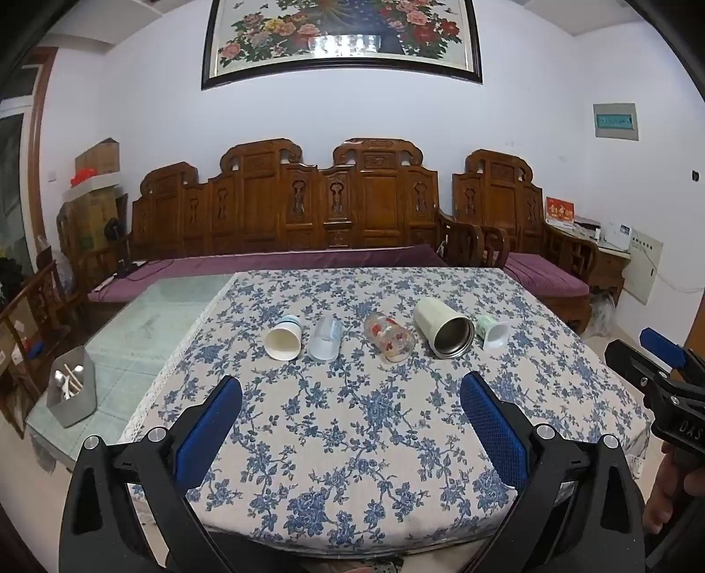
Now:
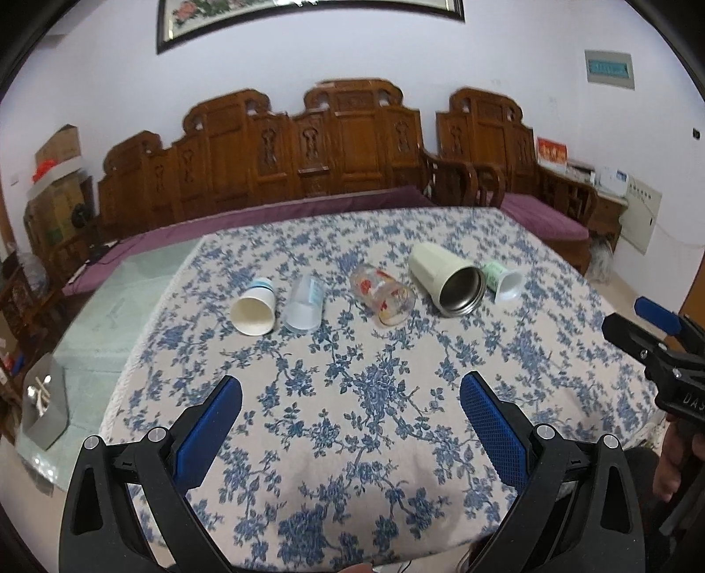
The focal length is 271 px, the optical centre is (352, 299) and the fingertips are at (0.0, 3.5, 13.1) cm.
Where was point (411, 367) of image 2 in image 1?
[407, 394]
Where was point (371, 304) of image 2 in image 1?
[379, 345]
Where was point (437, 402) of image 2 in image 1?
[425, 421]
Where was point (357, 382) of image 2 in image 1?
[362, 401]
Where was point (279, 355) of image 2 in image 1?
[302, 376]
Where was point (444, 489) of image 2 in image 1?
[425, 485]
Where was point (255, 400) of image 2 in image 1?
[279, 408]
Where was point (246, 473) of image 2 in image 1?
[267, 460]
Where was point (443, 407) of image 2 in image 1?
[429, 424]
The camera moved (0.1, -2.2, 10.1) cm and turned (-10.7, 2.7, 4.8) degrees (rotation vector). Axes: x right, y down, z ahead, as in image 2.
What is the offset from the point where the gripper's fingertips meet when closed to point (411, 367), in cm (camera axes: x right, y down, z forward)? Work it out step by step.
In image 1: (407, 394)
Lens distortion: too large to triangulate
Depth: about 34.2 cm
Right of the camera: about 7.7 cm
Down from the camera: about 8.8 cm
From the fingertips = (right, down, depth) - fingertips = (7.7, 8.8, 34.2) - (0.0, 3.5, 13.1) = (7.7, 5.3, 21.1) cm
Between the fingers? no
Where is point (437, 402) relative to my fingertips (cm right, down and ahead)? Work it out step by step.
In image 1: (425, 421)
Lens distortion: too large to triangulate
Depth: about 29.5 cm
Right of the camera: about 10.1 cm
Down from the camera: about 12.3 cm
From the fingertips = (right, down, depth) - fingertips = (10.1, 12.3, 29.5) - (0.0, 3.5, 13.1) = (10.1, 8.8, 16.4) cm
Between the fingers? no
